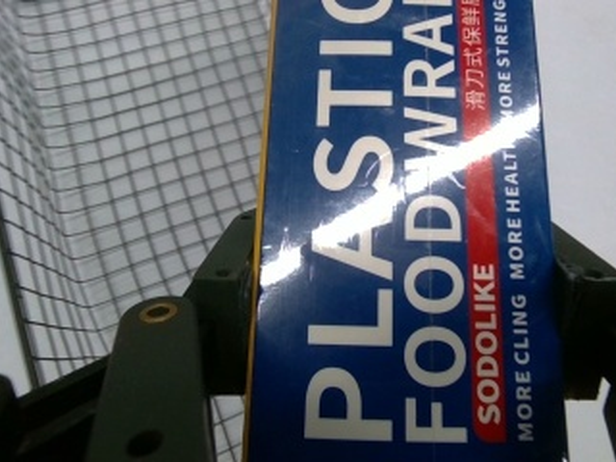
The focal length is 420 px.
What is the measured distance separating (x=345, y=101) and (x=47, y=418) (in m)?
0.08

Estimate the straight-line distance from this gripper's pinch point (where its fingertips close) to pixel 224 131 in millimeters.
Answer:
181

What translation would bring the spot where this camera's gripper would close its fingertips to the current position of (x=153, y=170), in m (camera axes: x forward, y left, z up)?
(0.143, 0.110, 0.038)

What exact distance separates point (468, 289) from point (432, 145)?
0.097 feet

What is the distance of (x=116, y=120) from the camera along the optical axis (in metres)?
0.26

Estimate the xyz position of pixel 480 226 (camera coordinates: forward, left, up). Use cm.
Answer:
(7.8, -3.3, 0.1)

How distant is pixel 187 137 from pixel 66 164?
0.07 meters

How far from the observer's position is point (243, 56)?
277mm

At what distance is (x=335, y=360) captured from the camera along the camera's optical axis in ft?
0.24

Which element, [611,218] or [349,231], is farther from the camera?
[611,218]

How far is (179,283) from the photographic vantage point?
0.24m

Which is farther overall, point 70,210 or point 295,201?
point 70,210

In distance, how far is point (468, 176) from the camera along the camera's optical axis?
8.0 cm

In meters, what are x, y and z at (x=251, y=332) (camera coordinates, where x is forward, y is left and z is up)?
(0.077, 0.010, -0.018)

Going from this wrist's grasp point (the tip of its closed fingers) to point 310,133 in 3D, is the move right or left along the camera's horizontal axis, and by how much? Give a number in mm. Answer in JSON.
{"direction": "left", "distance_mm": 19}

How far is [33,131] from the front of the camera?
257 millimetres

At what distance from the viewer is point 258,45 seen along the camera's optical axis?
0.918ft

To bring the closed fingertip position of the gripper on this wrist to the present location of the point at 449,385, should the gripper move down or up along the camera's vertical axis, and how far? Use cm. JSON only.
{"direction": "down", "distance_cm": 2.5}

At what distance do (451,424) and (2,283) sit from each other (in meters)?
0.25

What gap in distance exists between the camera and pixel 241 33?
281 millimetres

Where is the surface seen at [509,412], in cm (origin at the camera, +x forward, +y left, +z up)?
(6.8, -3.5, -3.1)

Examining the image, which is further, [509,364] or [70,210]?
[70,210]

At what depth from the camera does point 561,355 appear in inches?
2.76

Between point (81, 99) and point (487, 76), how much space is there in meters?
0.25

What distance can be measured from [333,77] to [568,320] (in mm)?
65
